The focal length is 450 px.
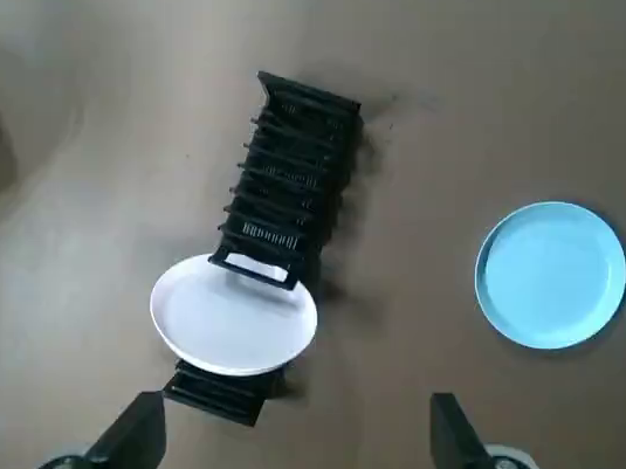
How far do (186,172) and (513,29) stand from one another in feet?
1.471

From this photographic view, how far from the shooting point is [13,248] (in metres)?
0.631

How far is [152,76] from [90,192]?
17.5cm

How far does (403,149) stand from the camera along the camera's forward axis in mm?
571

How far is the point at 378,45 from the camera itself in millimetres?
564

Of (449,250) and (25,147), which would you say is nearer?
(449,250)

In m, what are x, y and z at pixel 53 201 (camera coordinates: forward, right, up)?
(0.621, -0.352, 0.044)

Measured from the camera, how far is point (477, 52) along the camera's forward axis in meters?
0.553

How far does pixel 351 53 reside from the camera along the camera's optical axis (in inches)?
22.35

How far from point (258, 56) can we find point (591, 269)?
50.0 centimetres

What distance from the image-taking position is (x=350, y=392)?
60.4cm

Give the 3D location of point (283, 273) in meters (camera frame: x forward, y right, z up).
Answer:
(0.559, -0.035, -0.048)

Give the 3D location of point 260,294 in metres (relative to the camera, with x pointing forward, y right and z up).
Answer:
(0.564, -0.065, -0.074)

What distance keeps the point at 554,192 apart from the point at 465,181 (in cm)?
11.1

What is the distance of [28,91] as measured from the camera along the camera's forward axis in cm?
61.1

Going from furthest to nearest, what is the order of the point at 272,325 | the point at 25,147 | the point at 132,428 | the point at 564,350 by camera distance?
1. the point at 25,147
2. the point at 564,350
3. the point at 272,325
4. the point at 132,428

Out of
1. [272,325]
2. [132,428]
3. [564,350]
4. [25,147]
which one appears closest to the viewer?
[132,428]

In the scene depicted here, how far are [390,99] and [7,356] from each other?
2.077 feet

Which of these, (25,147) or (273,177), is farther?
(25,147)

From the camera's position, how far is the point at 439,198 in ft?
1.876

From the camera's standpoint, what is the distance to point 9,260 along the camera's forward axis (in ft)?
2.077

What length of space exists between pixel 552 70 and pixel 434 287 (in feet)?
1.000

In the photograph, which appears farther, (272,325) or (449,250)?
(449,250)
